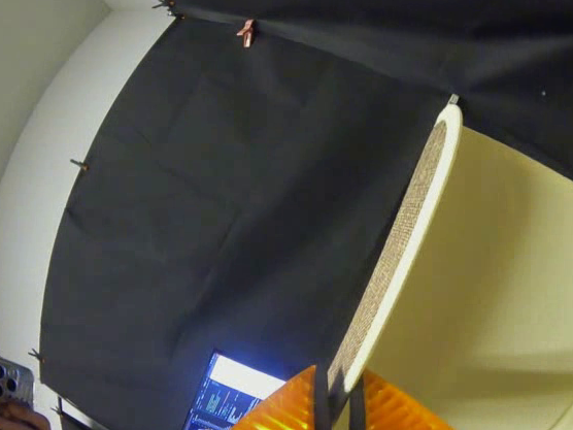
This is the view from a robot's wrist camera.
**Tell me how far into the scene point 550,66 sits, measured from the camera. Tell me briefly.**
Looks like 59.6 centimeters.

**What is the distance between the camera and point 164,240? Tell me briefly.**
Roughly 104.6 centimeters from the viewpoint.

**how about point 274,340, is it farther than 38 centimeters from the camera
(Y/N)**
Y

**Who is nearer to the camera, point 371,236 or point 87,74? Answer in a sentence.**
Point 371,236 is closer.

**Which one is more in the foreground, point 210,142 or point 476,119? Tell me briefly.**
Point 476,119.

